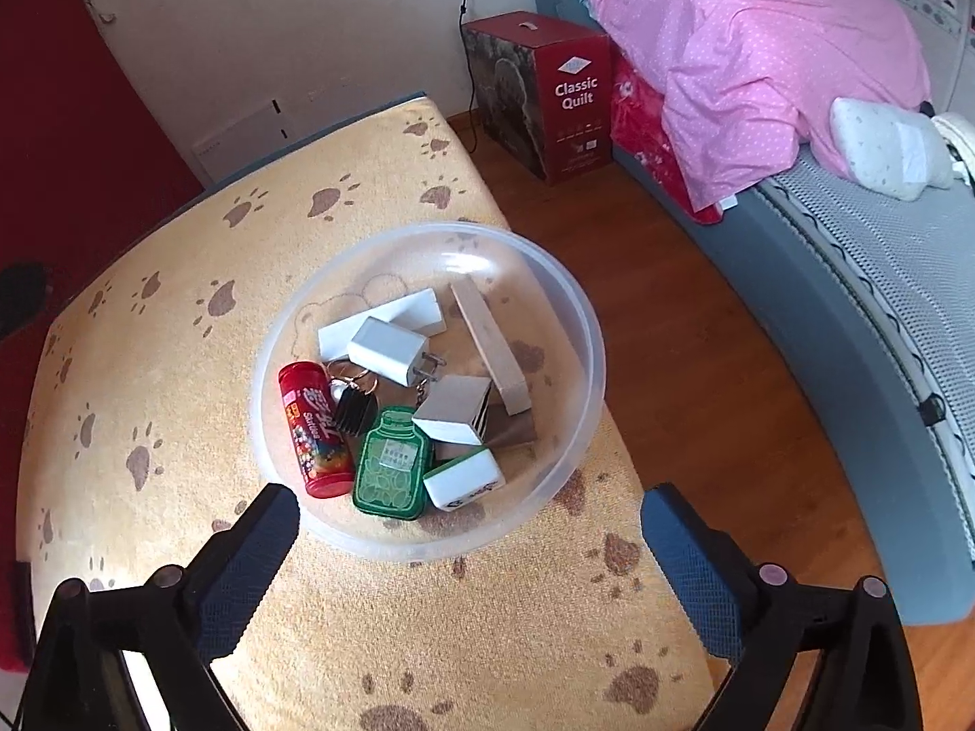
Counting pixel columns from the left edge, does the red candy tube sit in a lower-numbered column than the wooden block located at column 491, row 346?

yes

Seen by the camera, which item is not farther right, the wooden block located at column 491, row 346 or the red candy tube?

the red candy tube

